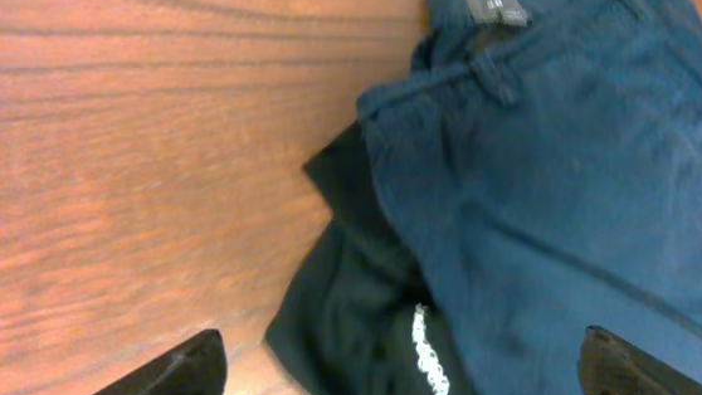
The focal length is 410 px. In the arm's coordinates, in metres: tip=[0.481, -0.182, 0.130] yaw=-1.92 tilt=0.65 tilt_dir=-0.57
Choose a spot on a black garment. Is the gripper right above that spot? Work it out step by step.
Black garment: at (352, 327)
Where the gripper would land: (359, 325)
Gap right in the picture ~ -0.004 m
Gap up in the picture ~ -0.001 m
Picture right, in the arm's axes = (cos(yaw), sin(yaw)) = (cos(-1.92), sin(-1.92)) = (-0.342, -0.940)
Picture up, in the arm's axes = (-sin(yaw), cos(yaw)) = (0.940, -0.342)
Move = gap right * picture right + gap up * picture up = -0.004 * (-0.342, -0.940) + (-0.001) * (0.940, -0.342) = (0.000, 0.004) m
Target = tip + move = (0.481, -0.182) + (0.000, 0.004) = (0.481, -0.178) m
Distance to move = sqrt(0.000**2 + 0.004**2) = 0.004 m
Lined up (within 0.02 m)? 0.004 < 0.02, so yes
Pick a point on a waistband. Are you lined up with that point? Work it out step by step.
Waistband: at (439, 81)
Where the gripper would land: (359, 325)
Gap right in the picture ~ 0.034 m
Gap up in the picture ~ 0.125 m
Picture right, in the arm's axes = (cos(yaw), sin(yaw)) = (cos(-1.92), sin(-1.92)) = (-0.342, -0.940)
Picture up, in the arm's axes = (-sin(yaw), cos(yaw)) = (0.940, -0.342)
Move = gap right * picture right + gap up * picture up = 0.034 * (-0.342, -0.940) + 0.125 * (0.940, -0.342) = (0.106, -0.075) m
Target = tip + move = (0.481, -0.182) + (0.106, -0.075) = (0.587, -0.257) m
Distance to move = sqrt(0.106**2 + (-0.075)**2) = 0.130 m
Lined up (within 0.02 m)? 0.130 >= 0.02, so no
